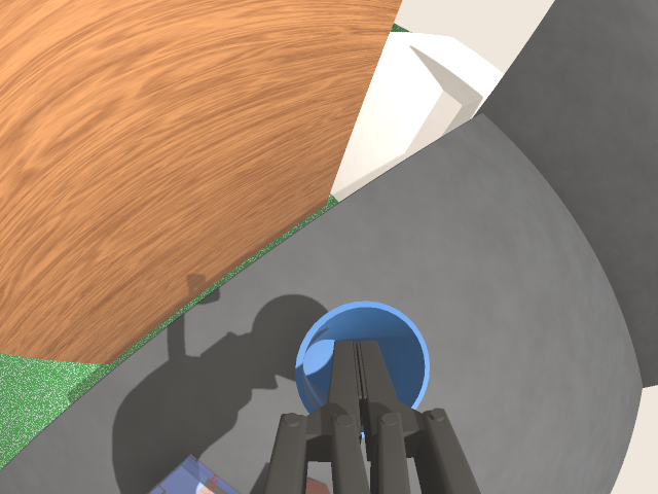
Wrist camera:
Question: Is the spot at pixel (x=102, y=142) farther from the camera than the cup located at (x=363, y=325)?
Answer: yep

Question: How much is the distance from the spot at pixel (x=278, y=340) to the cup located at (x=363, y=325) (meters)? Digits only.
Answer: 0.084

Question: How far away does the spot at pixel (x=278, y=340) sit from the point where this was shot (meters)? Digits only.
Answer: 0.200

